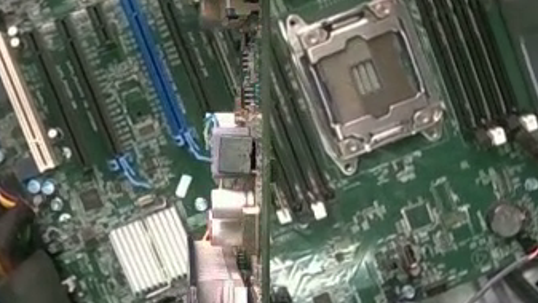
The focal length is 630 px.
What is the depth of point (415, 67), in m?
0.38
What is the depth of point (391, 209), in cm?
38.7
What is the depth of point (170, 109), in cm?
37.2
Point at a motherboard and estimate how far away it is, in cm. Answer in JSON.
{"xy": [96, 78], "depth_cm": 38.0}
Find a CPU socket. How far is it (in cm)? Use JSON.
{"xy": [358, 58], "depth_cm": 37.8}
